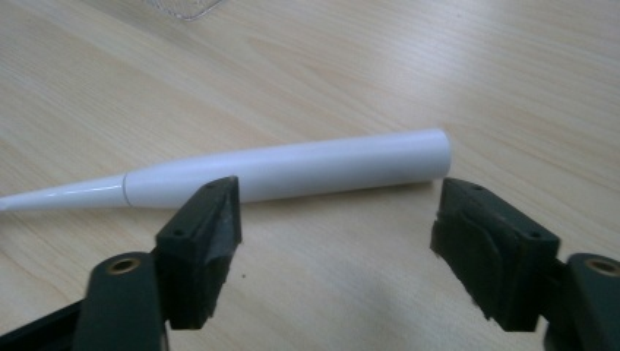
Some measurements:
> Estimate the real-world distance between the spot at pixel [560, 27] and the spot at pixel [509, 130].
~0.129 m
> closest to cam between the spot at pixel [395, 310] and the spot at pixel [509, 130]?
It's the spot at pixel [395, 310].
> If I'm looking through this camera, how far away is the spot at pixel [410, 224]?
Close to 0.155 m.
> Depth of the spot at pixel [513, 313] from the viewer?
It's about 0.069 m away.
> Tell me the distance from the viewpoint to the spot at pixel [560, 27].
Somewhere near 0.244 m.
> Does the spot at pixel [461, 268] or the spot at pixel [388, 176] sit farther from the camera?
Looks like the spot at pixel [388, 176].
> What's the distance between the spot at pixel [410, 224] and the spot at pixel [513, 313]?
They're about 0.087 m apart.
